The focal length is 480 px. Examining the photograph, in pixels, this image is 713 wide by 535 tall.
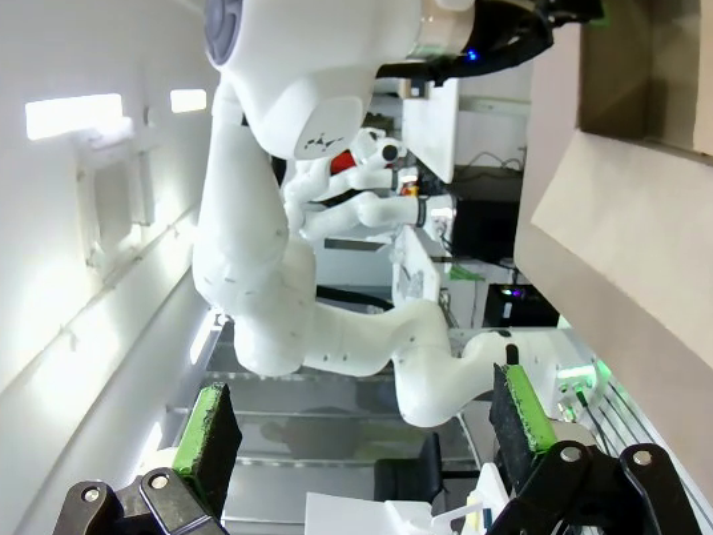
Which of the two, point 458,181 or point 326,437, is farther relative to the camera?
point 326,437

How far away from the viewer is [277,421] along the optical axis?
3.777 m

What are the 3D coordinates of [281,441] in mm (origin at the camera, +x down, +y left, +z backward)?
(1362, 585, -3604)

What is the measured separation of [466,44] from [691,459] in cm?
46.9

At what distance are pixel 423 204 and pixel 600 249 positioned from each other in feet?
4.872

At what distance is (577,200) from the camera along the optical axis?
0.498 metres

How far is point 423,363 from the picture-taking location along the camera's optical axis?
0.808 metres

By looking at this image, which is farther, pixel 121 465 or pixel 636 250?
pixel 121 465

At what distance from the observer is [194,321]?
154.14 inches

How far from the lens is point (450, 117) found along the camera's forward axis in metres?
1.661

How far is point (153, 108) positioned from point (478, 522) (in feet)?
10.469

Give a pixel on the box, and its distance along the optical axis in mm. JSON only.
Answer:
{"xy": [635, 53], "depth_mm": 469}

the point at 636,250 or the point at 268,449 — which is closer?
the point at 636,250

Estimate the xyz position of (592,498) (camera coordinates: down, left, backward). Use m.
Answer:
(0.050, -0.052, -0.089)

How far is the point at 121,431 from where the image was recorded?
267.7 cm

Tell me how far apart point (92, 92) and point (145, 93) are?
66.3 cm

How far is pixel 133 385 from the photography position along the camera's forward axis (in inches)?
113.26

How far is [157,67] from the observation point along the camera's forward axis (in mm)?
3087
